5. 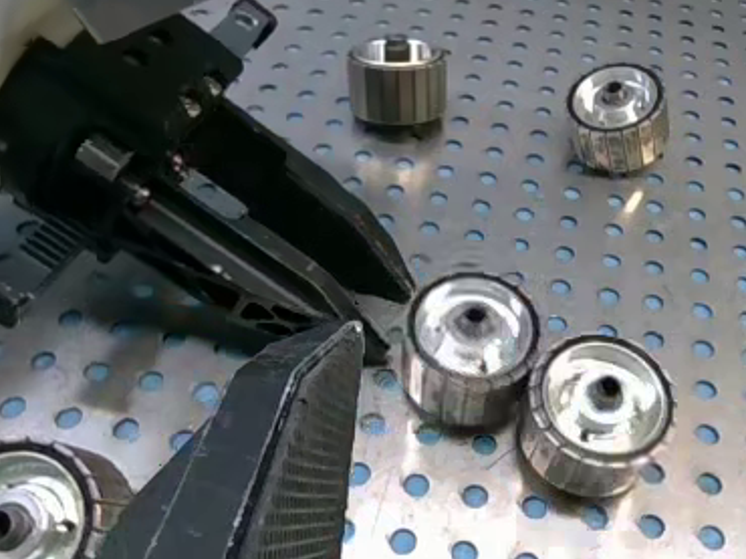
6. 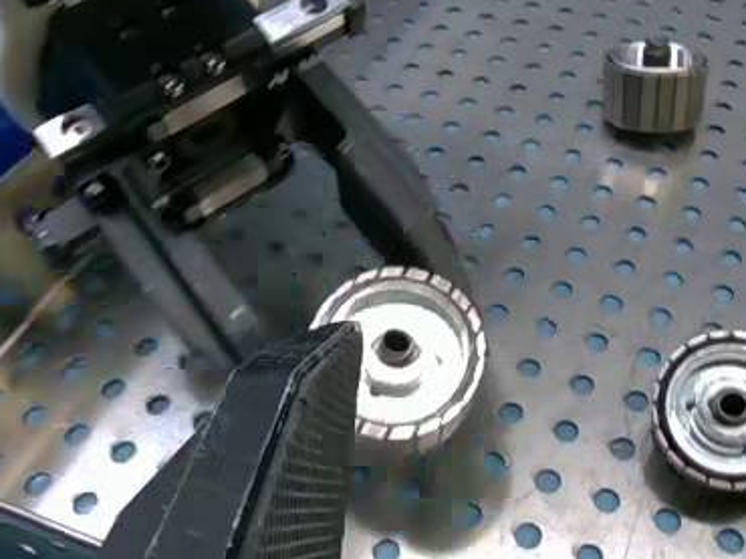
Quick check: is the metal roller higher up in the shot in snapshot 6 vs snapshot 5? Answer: yes
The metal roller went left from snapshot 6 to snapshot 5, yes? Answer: yes
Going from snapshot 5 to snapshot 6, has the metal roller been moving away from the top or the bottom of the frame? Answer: the bottom
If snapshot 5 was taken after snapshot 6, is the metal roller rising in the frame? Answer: no
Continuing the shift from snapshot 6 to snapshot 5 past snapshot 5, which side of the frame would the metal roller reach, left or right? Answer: left
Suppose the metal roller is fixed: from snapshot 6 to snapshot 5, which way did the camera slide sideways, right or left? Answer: right
